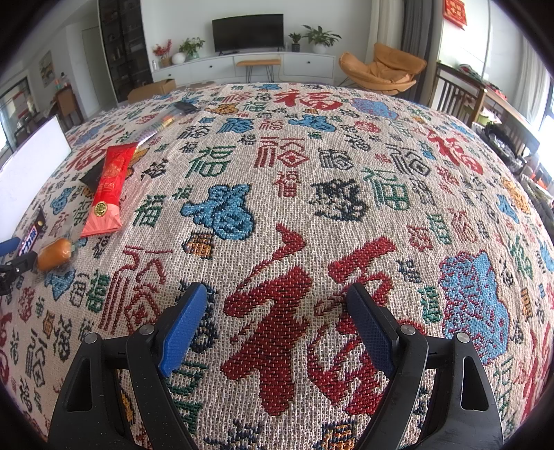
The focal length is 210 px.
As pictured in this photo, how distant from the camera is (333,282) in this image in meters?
0.12

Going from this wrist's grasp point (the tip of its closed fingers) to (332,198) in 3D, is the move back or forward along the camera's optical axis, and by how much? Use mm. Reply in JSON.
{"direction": "forward", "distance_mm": 33}

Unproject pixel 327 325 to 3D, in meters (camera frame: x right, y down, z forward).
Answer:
(0.029, 0.051, 0.104)

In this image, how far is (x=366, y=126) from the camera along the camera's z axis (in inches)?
9.96

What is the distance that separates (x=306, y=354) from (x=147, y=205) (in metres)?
0.17

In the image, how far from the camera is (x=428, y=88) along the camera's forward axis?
134.5 centimetres

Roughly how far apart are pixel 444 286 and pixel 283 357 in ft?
0.39

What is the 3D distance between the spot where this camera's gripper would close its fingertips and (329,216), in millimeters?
64

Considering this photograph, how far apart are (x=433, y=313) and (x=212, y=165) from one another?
21.8 centimetres

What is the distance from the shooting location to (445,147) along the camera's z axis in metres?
0.24

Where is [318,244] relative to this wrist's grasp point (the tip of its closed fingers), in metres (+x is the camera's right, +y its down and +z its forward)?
(0.027, -0.027, 0.007)

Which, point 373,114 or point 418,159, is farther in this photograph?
point 373,114

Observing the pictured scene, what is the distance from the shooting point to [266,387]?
0.08 meters

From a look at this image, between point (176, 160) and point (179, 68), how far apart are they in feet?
9.35

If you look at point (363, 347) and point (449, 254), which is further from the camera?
point (449, 254)

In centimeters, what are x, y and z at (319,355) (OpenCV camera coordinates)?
(2.3, 6.4, 9.4)

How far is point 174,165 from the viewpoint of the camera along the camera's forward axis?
0.646 feet

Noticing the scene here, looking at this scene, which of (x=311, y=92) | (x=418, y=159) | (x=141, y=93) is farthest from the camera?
(x=141, y=93)

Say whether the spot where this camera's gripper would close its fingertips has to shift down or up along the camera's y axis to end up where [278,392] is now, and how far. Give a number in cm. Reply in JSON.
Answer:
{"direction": "down", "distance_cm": 4.3}

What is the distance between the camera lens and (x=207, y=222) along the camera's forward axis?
0.15 m

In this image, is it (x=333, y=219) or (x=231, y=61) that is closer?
(x=333, y=219)

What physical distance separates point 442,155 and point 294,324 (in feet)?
0.97

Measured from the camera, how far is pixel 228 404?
0.08 metres

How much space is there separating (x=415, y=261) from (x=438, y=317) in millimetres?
44

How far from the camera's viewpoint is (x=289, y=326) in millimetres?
105

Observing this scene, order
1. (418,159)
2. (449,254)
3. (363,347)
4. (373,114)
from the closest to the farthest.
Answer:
(363,347) < (449,254) < (418,159) < (373,114)

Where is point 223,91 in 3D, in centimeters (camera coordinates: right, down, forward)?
(-10.0, -27.2, 35.2)
